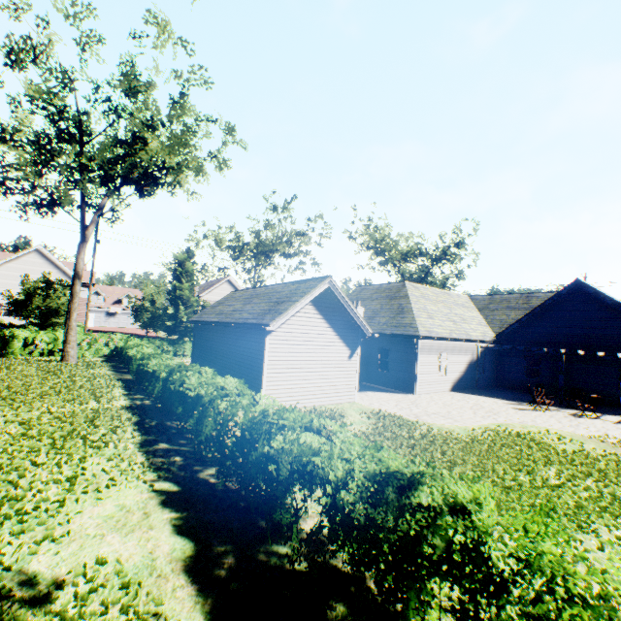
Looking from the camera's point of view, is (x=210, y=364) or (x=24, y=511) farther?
(x=210, y=364)

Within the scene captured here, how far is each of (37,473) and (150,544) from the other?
2776mm

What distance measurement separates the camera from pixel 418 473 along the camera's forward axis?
12.3 feet

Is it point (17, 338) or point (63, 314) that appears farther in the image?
point (63, 314)

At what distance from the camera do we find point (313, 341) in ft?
45.1

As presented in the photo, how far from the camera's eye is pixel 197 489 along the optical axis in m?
6.06

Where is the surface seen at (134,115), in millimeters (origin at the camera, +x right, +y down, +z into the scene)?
(-11539, -12747, 20344)

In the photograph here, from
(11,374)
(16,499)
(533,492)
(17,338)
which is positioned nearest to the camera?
(16,499)

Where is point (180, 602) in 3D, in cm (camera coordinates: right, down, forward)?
(-150, 337, 359)

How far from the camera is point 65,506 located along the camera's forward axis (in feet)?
16.3

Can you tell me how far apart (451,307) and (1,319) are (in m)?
55.0

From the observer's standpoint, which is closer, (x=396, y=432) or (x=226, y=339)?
(x=396, y=432)

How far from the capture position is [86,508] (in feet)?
16.4

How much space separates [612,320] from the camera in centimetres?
1889

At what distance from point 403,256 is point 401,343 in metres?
28.2

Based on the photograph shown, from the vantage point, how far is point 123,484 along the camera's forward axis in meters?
5.86

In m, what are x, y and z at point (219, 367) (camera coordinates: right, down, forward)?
(-4.73, 2.96, 16.20)

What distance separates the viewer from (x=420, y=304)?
22.6 m

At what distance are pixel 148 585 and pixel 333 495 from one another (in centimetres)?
245

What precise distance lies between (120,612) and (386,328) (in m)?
18.6

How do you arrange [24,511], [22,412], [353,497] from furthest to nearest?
[22,412], [24,511], [353,497]

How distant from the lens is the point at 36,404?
378 inches

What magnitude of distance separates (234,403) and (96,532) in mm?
2922
